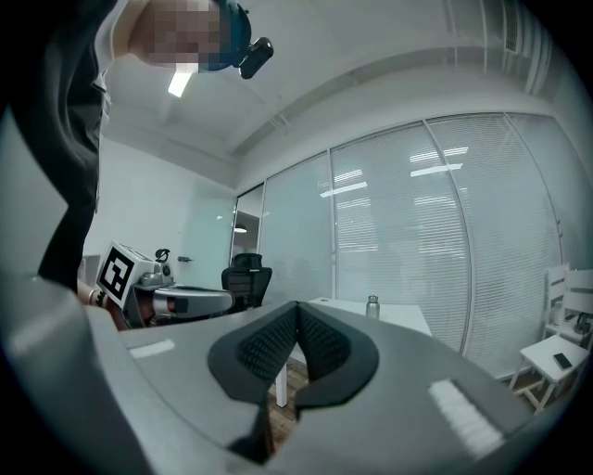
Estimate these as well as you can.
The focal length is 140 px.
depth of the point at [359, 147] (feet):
4.3
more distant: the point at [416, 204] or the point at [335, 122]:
point at [335, 122]
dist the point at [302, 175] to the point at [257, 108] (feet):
5.3
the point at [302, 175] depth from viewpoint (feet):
5.6
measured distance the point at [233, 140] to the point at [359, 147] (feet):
8.1
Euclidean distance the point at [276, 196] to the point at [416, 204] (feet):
5.4
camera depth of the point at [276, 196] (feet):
6.3
